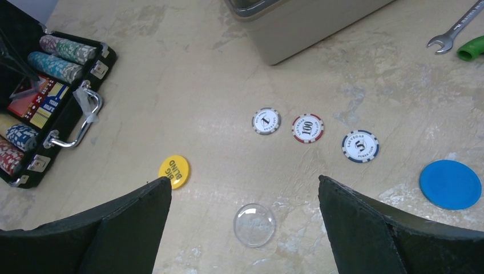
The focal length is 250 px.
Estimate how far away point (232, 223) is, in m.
0.308
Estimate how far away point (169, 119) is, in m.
0.398
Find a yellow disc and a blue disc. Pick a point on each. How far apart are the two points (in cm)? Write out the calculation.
Yellow disc: pixel (175, 166), depth ≈ 35.7 cm
Blue disc: pixel (451, 186), depth ≈ 24.6 cm
Gap in the image plane ≈ 30.8 cm
Depth gap = 35.7 - 24.6 = 11.1 cm
Total distance = √(gap in the image plane² + depth gap²) = √(30.8² + 11.1²) = 32.7 cm
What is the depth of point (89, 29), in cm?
56.5
